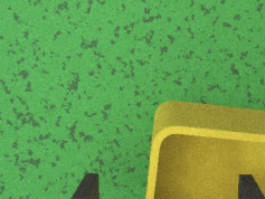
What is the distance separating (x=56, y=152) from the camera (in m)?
0.192

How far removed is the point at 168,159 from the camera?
0.596 ft

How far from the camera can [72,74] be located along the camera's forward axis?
179mm

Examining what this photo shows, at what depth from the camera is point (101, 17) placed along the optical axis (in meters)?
0.169
